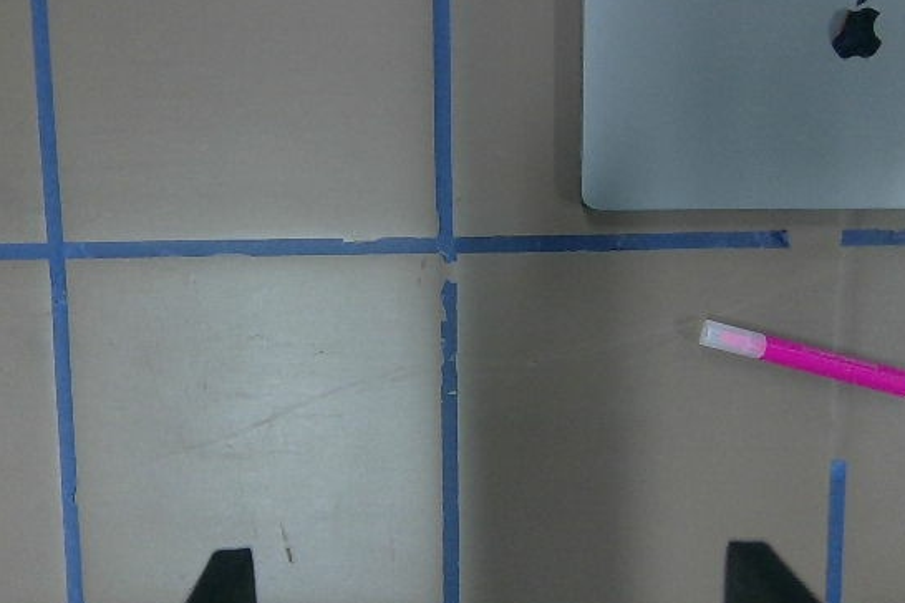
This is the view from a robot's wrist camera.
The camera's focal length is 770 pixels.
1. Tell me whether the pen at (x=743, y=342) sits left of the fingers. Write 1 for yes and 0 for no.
0
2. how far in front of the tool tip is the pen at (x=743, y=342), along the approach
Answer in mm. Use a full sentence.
Looking down the gripper's axis, the fingertips are behind the pen at (x=743, y=342) by 305mm.
